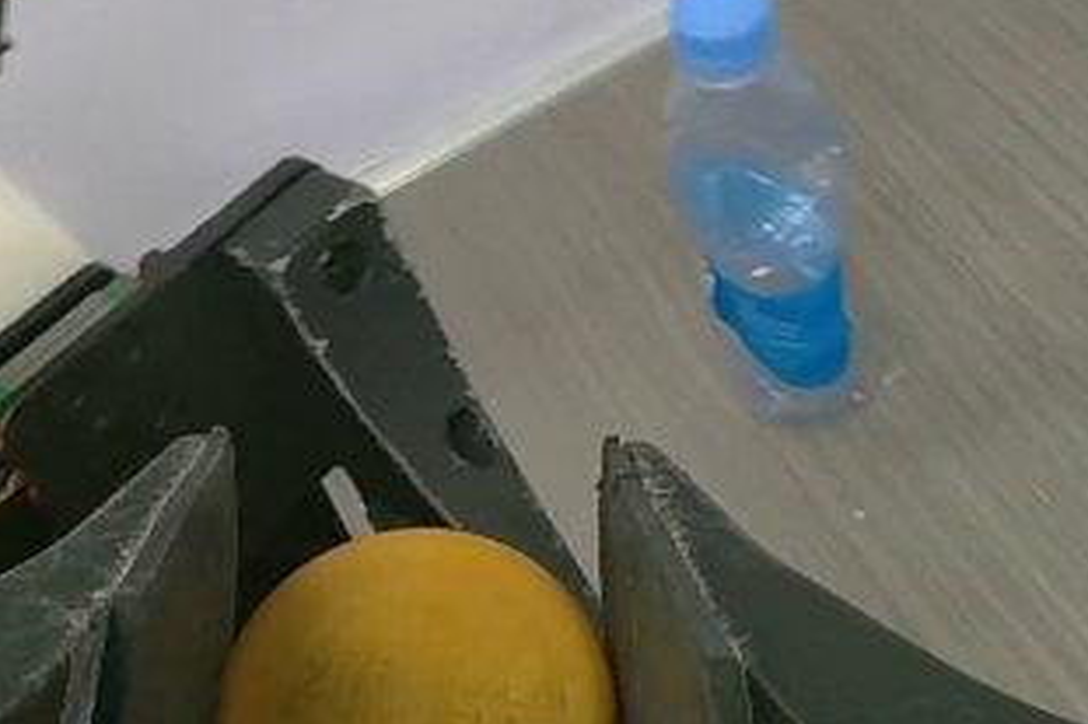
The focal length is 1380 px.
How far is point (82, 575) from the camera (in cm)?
10.2
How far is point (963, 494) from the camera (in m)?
0.540
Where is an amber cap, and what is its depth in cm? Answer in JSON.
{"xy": [418, 711], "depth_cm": 12.1}
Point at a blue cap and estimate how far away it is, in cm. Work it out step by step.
Pixel: (718, 12)
Opposite edges: (669, 24), (774, 24)
Size in the image = 774 - 669 = 105 px
Physical size ~ 3.2 cm
Distance = focal length * physical size / size in the image = 1380 * 3.2 / 105 = 42.1 cm
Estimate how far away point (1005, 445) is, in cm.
54.7
